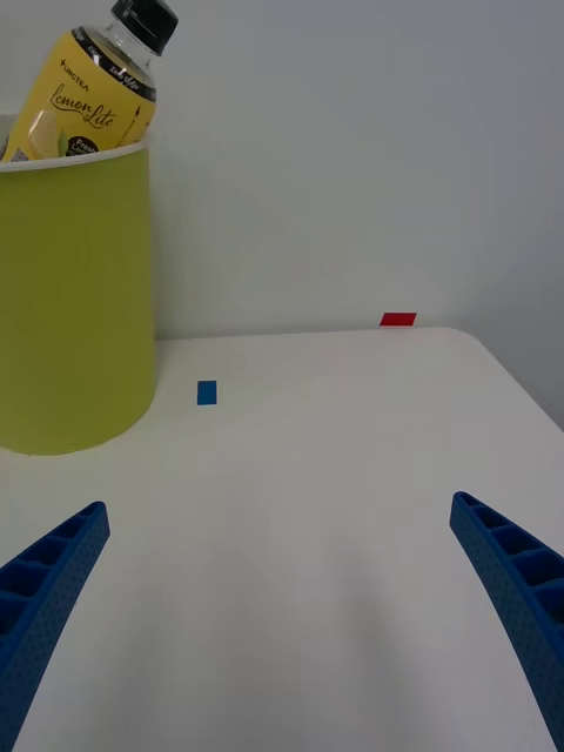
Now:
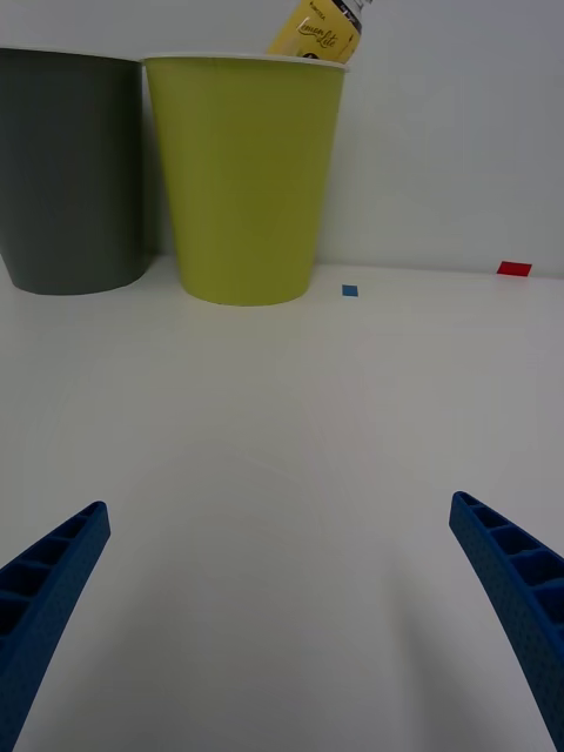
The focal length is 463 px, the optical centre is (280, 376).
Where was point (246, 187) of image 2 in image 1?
[20, 329]
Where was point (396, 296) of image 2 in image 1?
[264, 393]
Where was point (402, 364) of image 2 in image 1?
[265, 550]
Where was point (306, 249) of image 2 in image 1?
[136, 368]
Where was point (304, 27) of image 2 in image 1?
[60, 100]
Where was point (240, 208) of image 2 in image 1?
[20, 354]
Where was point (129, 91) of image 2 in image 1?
out of view
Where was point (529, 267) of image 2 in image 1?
[413, 315]
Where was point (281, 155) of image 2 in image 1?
[63, 284]
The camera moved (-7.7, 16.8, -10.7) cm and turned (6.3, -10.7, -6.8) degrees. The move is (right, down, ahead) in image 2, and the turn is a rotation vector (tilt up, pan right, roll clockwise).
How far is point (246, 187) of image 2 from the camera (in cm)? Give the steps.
In image 1: (20, 329)
Lens distortion: small
Corrected for the turn = (20, 329) rotated by (-6.3, 10.7, 6.8) degrees = (129, 359)
Shift in y = 359 - 187 = 172 px
Pixels from centre = 359 - 376 = -17 px
Depth = (focal length * move down - pixels from centre * move ahead) / shift = (463 * 16.8 - (-17) * (-10.7)) / 172 = (7778.4 - 181.9) / 172 = 7596.5 / 172 = 44.2 cm
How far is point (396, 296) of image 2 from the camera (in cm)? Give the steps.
In image 1: (264, 393)
Lens distortion: small
Corrected for the turn = (264, 393) rotated by (-6.3, 10.7, 6.8) degrees = (346, 448)
Shift in y = 448 - 296 = 152 px
Pixels from centre = 448 - 376 = 72 px
Depth = (focal length * move down - pixels from centre * move ahead) / shift = (463 * 16.8 - 72 * (-10.7)) / 152 = (7778.4 - (-770.4)) / 152 = 8548.8 / 152 = 56.2 cm
